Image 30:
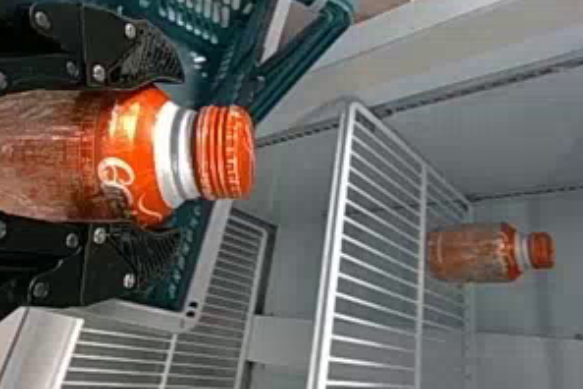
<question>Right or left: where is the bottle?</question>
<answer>Right</answer>
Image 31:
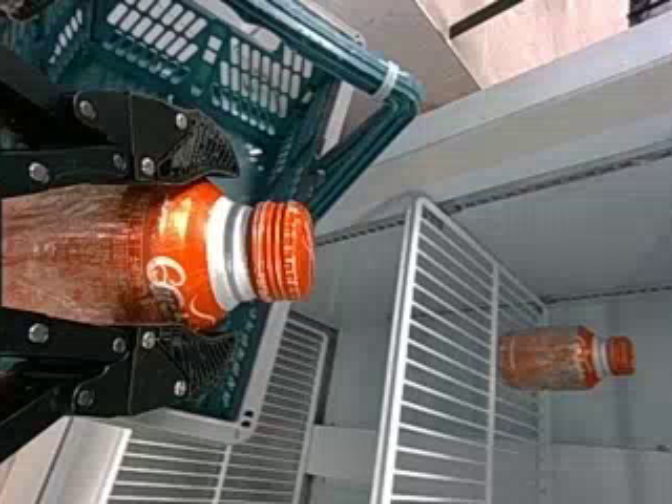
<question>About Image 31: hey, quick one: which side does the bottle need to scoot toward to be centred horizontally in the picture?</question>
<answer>Left</answer>
